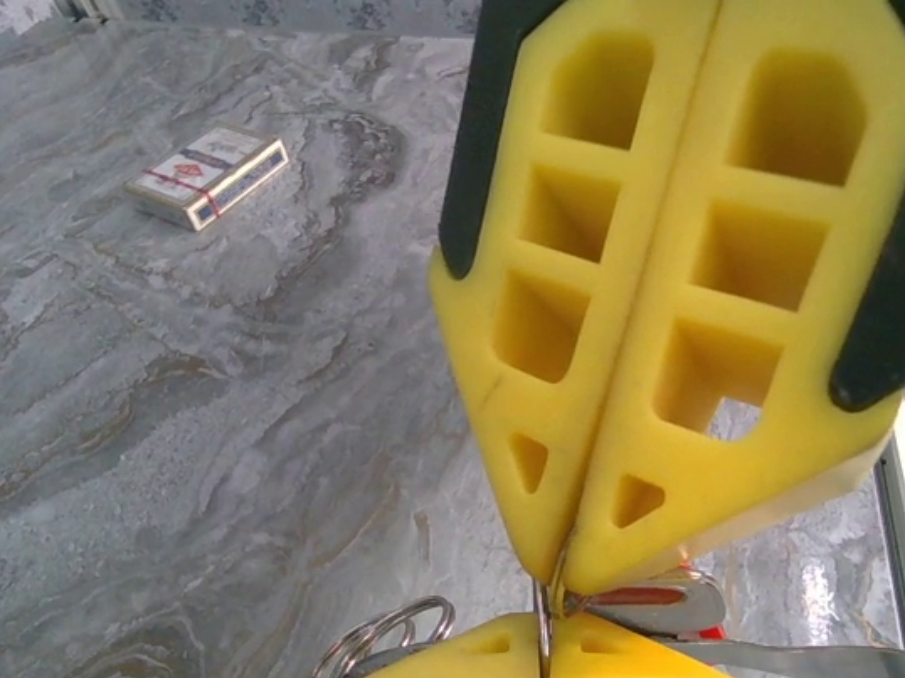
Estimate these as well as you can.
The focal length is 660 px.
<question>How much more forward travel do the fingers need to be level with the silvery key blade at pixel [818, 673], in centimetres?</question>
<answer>Roughly 1.3 centimeters.</answer>
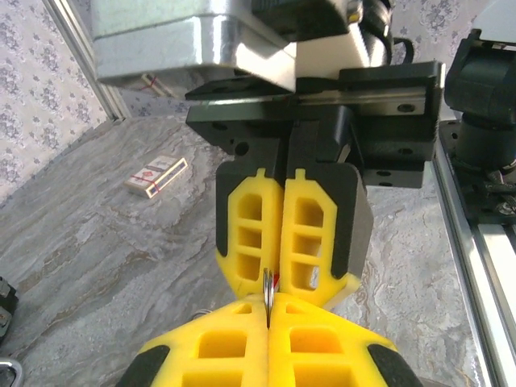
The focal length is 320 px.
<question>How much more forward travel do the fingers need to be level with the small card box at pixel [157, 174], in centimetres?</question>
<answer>Roughly 39.4 centimeters.</answer>
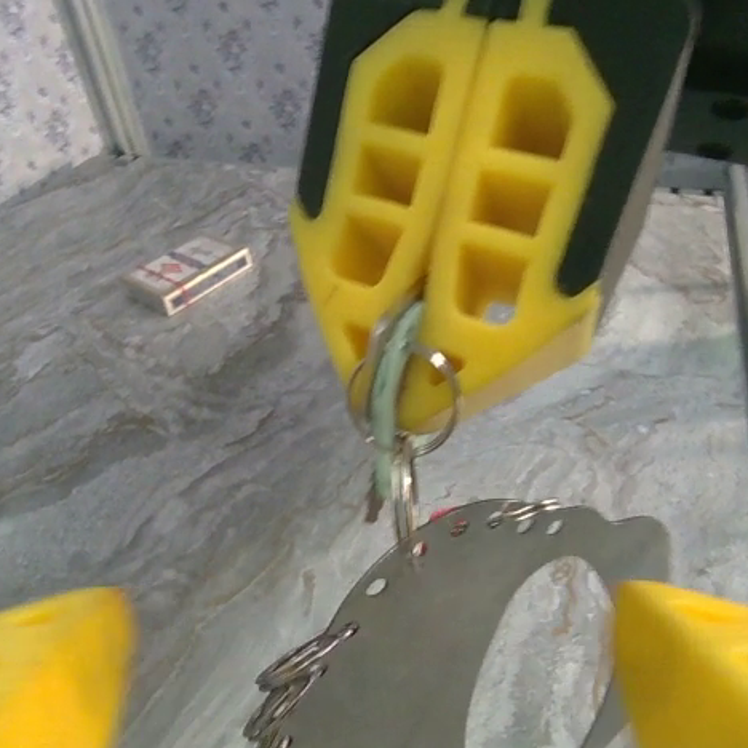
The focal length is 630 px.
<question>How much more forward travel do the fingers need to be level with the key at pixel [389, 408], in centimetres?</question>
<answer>Roughly 2.0 centimeters.</answer>
